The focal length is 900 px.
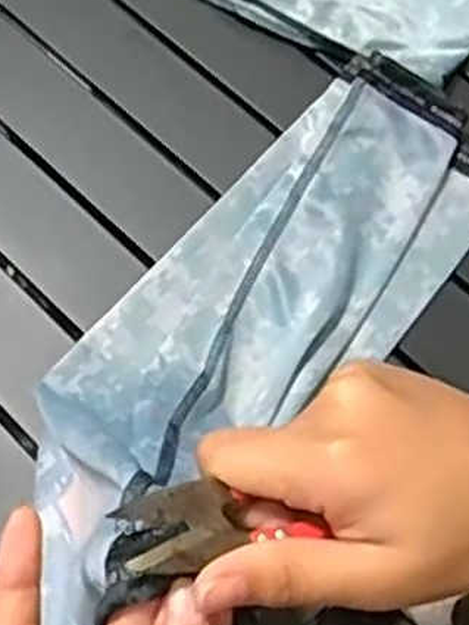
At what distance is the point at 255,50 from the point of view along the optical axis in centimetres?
58.3

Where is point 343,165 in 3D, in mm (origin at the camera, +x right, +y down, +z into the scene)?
(63, -86, 522)

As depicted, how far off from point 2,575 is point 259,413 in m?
0.219

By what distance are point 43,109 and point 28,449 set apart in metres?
0.210

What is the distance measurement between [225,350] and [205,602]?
0.240 m

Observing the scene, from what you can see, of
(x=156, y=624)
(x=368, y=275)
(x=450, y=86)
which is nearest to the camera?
(x=156, y=624)

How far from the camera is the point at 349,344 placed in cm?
49.3

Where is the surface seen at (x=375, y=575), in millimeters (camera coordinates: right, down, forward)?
(40, 75, 263)

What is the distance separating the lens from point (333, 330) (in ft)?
1.627

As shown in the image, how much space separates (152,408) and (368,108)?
22.4 cm

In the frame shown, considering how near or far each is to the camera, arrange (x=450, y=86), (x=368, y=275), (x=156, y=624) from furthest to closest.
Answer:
(x=450, y=86) → (x=368, y=275) → (x=156, y=624)

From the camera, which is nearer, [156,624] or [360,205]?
[156,624]

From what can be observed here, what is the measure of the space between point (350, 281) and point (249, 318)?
61 millimetres

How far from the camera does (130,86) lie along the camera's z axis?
1.808ft

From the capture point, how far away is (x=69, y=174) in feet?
1.744

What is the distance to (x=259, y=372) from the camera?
48.0cm

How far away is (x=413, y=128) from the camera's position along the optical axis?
530 mm

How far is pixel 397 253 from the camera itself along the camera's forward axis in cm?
51.3

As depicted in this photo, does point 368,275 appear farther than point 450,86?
No

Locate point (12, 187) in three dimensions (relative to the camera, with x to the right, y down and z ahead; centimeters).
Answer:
(-13.1, -7.3, 52.0)

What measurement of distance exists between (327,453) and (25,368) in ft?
0.867

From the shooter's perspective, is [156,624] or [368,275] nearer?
[156,624]

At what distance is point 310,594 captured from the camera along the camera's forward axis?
10.18 inches
